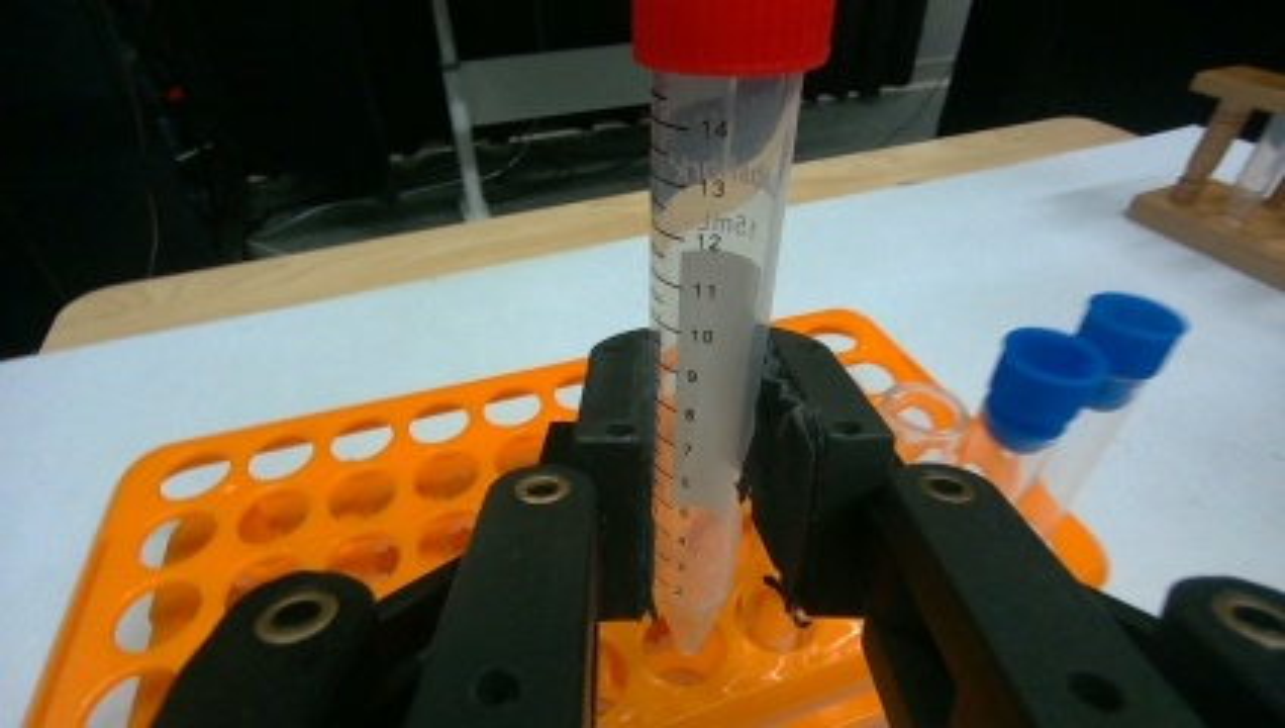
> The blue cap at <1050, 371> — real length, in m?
About 0.022 m.
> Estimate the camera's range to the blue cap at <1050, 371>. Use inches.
About 4.6 in.
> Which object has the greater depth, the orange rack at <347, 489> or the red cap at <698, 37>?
The orange rack.
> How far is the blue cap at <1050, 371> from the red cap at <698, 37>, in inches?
About 3.7 in.
